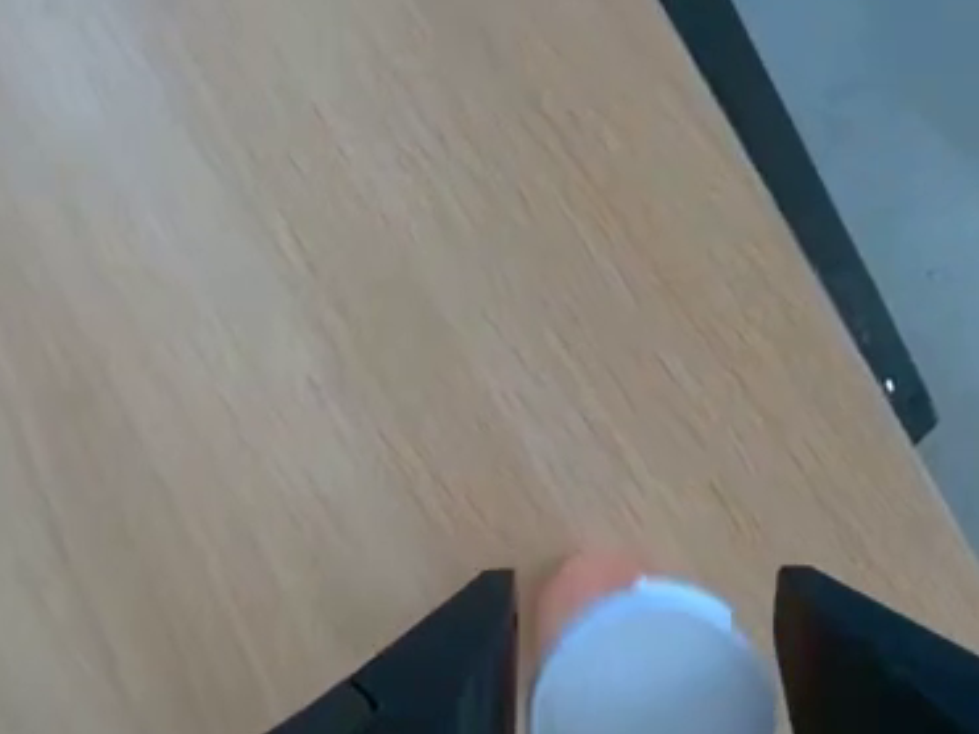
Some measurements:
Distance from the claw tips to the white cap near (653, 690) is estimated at 0.02 m.
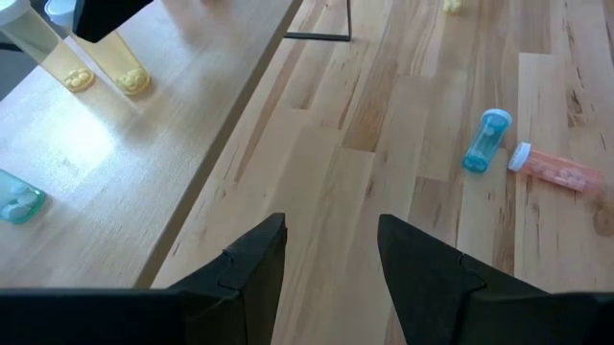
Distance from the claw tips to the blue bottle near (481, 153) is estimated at 0.24 m.
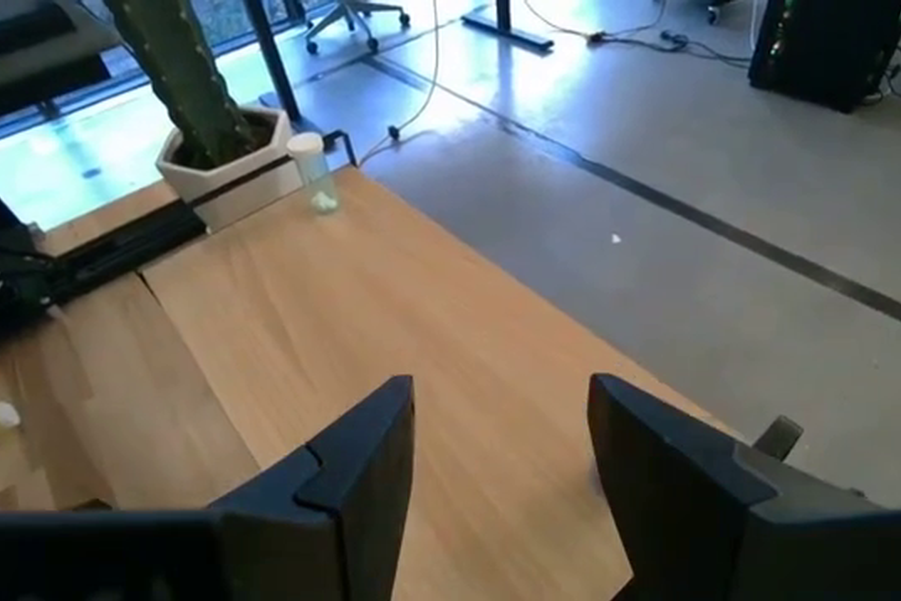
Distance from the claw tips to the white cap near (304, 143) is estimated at 0.35 m.
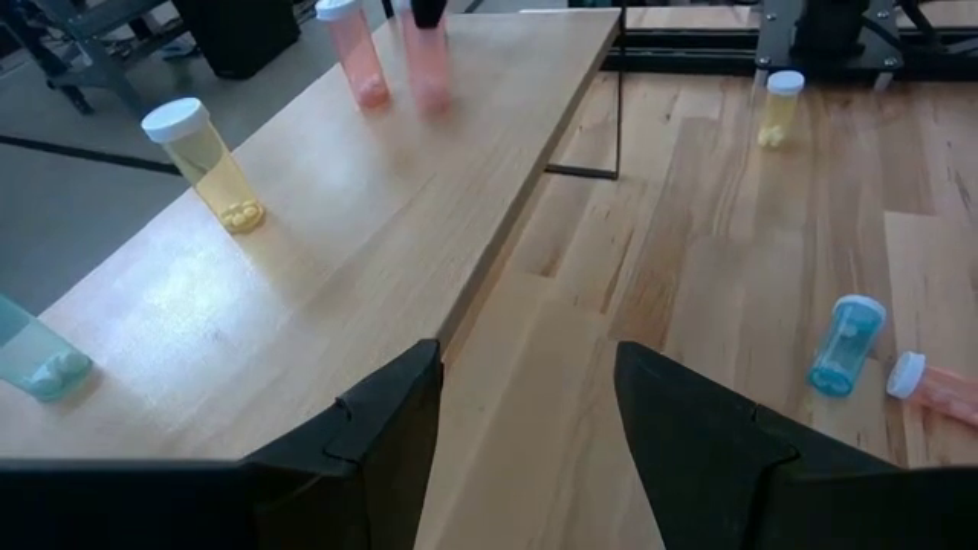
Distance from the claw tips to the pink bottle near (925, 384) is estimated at 0.28 m.
